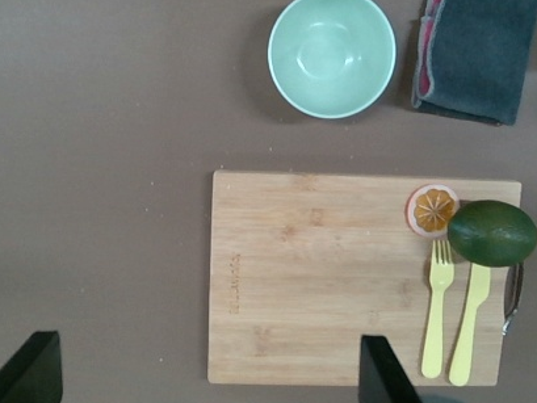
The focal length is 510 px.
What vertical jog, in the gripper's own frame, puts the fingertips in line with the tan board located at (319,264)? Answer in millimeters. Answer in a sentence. The up/down move of the end effector in its own frame that lines it up with the tan board located at (319,264) is 92 millimeters down.
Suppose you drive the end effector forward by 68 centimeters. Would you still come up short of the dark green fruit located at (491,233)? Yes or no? no
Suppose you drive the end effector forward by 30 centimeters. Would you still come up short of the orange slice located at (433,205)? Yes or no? yes
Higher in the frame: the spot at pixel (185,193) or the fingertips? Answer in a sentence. In the frame, the spot at pixel (185,193) appears higher than the fingertips.
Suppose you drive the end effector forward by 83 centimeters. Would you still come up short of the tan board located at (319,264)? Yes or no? no
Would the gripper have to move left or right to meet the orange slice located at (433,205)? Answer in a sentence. The orange slice located at (433,205) is positioned to the gripper's right.
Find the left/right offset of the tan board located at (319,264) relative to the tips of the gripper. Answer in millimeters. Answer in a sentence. Laterally, the tan board located at (319,264) lies away from the gripper tips by 90 millimeters to the right.
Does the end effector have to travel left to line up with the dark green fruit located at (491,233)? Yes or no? no
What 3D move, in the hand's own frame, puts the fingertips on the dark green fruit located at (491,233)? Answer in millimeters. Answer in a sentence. Using the gripper's own axes, the move from the fingertips to the dark green fruit located at (491,233) is 246 millimeters to the right, 45 millimeters down and 314 millimeters forward.
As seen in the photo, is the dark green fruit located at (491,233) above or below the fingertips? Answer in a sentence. In the photo, the dark green fruit located at (491,233) is above the fingertips.
